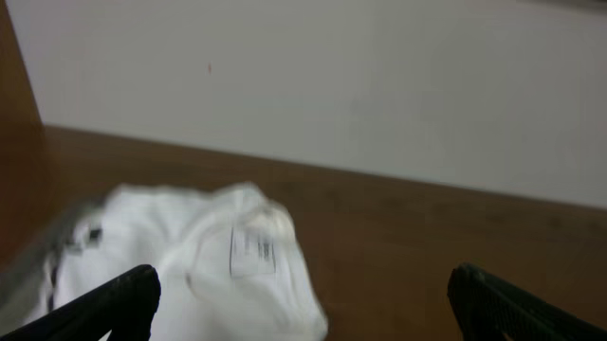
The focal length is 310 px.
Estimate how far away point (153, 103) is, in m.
0.613
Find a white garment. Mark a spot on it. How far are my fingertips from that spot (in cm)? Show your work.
Where the fingertips would meet: pixel (302, 279), depth ≈ 9.5 cm
White garment: pixel (205, 236), depth ≈ 28.9 cm
Ahead = object depth - fingertip depth = 28.9 - 9.5 = 19.4 cm
Right of the fingertips ≈ -9.3 cm
Down from the fingertips ≈ 2.8 cm
Distance = sqrt(ahead^2 + right^2 + down^2) = sqrt(19.4^2 + (-9.3)^2 + 2.8^2) = 21.7 cm
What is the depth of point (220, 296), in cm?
24.8
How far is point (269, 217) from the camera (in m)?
0.339
